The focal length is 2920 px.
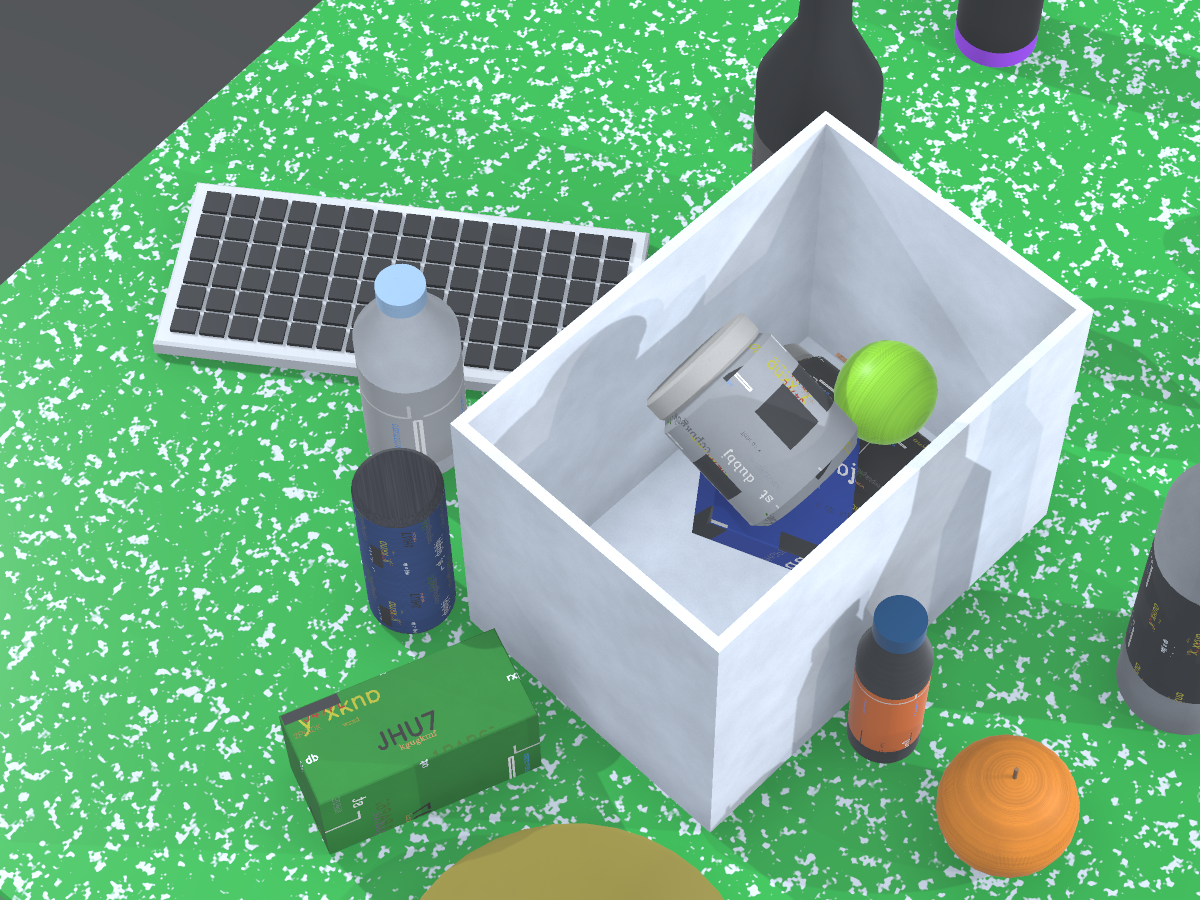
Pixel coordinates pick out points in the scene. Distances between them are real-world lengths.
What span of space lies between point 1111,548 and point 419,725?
44.6 cm

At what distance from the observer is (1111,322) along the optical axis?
187.1 cm

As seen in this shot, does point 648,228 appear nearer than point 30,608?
No

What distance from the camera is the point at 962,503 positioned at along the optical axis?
1.65 m

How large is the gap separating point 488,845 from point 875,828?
224mm

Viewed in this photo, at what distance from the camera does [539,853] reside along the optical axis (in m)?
1.66

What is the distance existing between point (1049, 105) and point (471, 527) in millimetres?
560

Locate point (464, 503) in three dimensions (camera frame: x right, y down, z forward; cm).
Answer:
(-7.6, 3.0, 163.7)

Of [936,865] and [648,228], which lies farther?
[648,228]

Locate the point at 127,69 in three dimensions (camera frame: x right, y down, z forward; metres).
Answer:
(-0.487, -0.393, 3.009)

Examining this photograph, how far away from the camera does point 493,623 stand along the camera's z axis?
173.3 cm

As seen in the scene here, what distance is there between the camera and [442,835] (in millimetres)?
1685

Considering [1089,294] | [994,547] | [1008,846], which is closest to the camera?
[1008,846]

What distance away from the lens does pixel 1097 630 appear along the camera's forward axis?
1.75 m

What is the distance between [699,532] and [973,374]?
209 millimetres

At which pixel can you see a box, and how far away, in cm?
(412, 740), 164.3 cm

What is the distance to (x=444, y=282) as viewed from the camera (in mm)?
1872

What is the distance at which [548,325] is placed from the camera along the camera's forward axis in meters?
1.86
